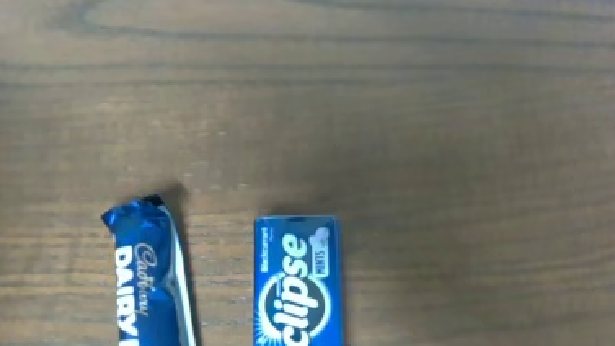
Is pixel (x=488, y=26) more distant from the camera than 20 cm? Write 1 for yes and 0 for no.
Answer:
1
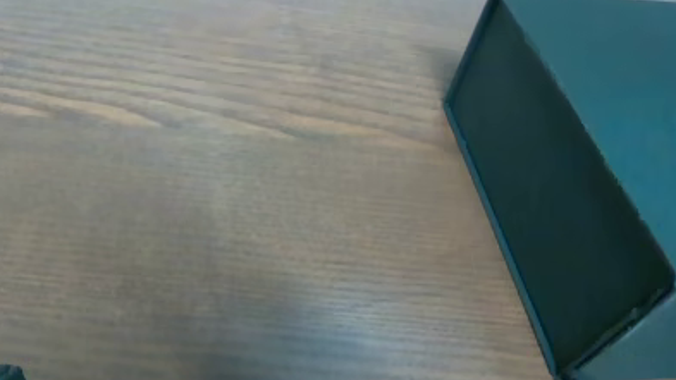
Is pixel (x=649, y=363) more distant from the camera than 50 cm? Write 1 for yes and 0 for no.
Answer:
0
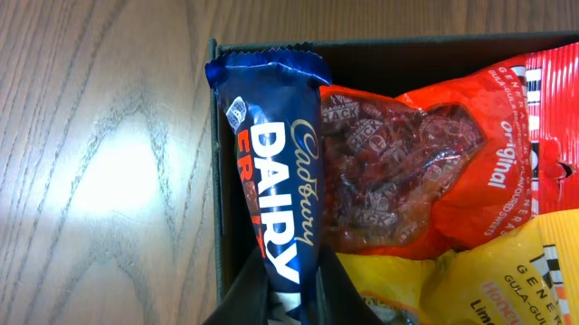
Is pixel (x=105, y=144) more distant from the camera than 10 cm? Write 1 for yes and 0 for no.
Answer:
1
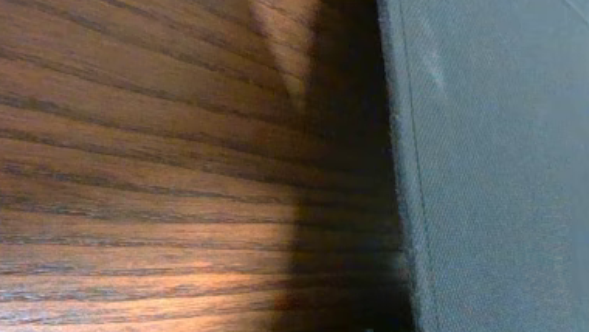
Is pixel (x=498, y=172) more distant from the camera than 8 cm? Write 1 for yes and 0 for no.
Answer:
1
